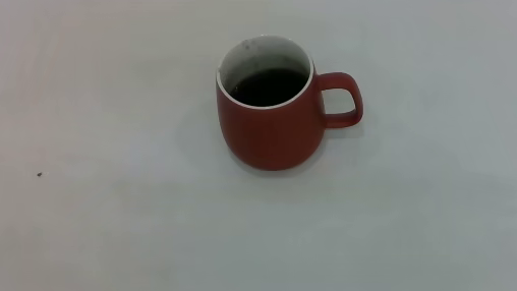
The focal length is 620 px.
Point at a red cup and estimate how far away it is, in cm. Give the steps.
Position in the image: (275, 137)
Opposite edges: (240, 42), (316, 147)
Size in the image = √((316 - 240)² + (147 - 42)²) = 130 px
Physical size ≈ 11.0 cm
Distance = focal length × physical size / size in the image = 620 × 11.0 / 130 = 52.5 cm
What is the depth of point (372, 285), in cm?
50.8
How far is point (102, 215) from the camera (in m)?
0.55
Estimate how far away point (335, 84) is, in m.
0.53
